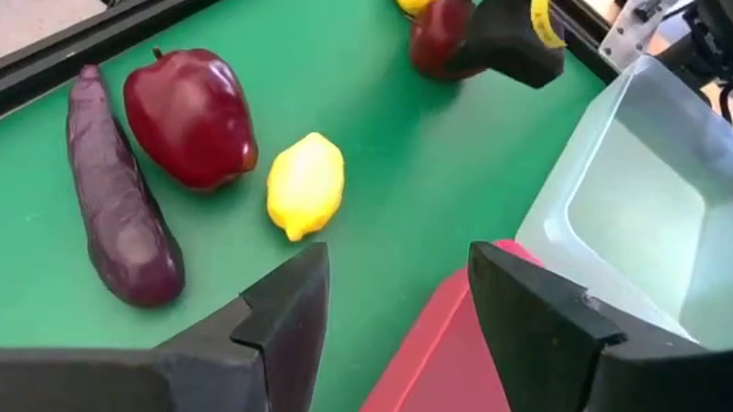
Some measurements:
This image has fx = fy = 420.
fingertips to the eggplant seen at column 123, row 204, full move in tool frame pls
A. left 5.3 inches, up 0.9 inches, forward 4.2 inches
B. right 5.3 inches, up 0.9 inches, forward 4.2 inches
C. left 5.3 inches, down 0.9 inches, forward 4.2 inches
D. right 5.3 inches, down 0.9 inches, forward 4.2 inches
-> C. left 5.3 inches, down 0.9 inches, forward 4.2 inches
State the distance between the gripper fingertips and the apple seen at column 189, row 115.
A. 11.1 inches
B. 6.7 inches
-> B. 6.7 inches
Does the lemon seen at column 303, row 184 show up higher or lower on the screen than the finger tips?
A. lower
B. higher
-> B. higher
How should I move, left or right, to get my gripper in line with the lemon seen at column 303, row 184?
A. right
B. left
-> B. left
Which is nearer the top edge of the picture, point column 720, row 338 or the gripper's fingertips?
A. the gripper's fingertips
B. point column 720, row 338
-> A. the gripper's fingertips
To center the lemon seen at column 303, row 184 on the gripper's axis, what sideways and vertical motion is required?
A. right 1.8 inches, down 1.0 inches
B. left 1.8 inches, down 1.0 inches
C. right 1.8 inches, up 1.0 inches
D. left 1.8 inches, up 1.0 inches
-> B. left 1.8 inches, down 1.0 inches
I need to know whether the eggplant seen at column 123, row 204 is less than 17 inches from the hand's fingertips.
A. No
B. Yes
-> B. Yes
